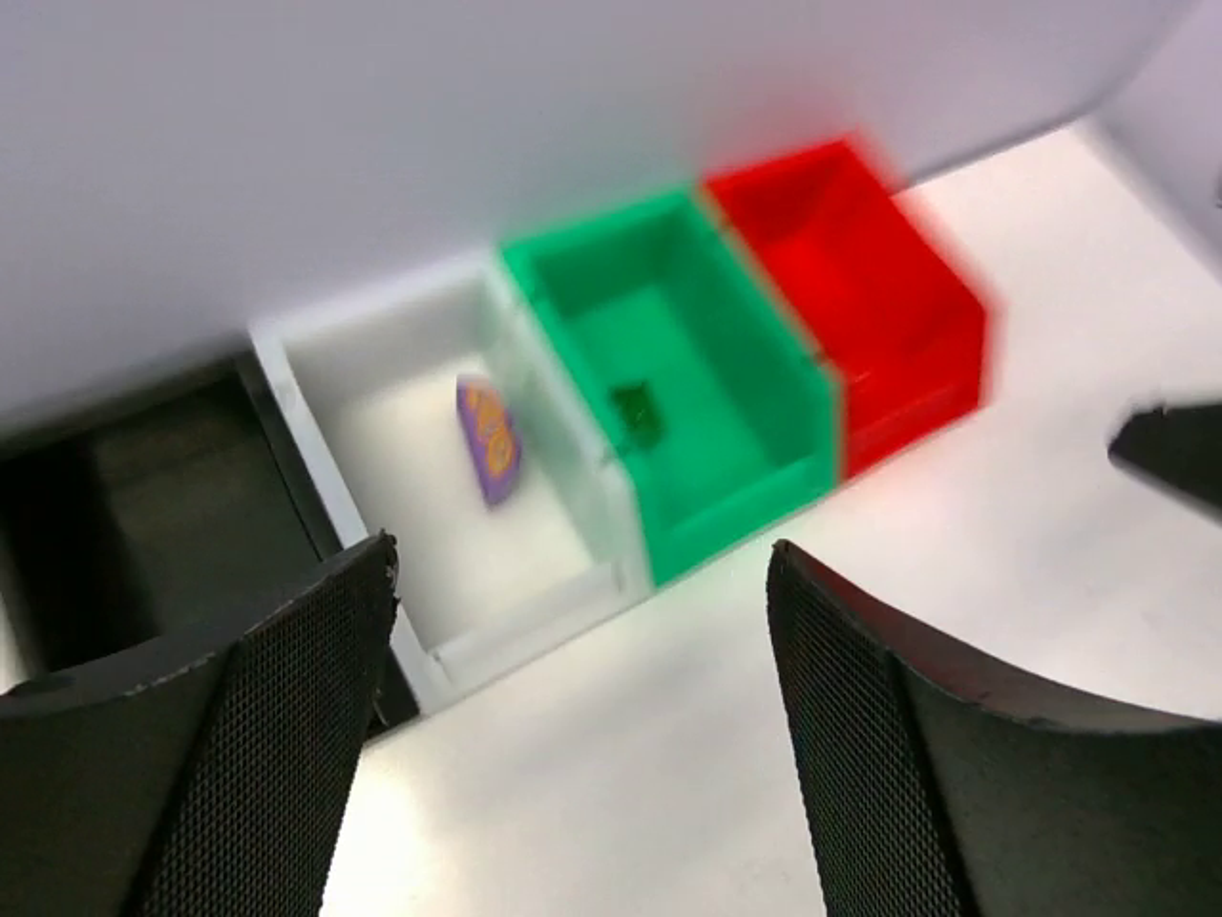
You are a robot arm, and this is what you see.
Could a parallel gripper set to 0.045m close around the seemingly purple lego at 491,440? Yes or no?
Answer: yes
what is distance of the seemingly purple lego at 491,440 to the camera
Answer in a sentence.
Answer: The picture puts the seemingly purple lego at 491,440 at a depth of 0.384m.
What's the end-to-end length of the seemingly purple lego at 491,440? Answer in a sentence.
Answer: The longest side of the seemingly purple lego at 491,440 is approximately 0.068m.
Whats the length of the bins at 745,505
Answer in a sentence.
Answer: Physically, the bins at 745,505 are about 0.187m in length.
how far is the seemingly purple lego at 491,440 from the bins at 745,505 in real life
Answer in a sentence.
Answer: The estimated distance from the seemingly purple lego at 491,440 to the bins at 745,505 is 0.134m.
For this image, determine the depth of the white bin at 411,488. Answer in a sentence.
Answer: In camera coordinates, the white bin at 411,488 has a depth of 0.401m.
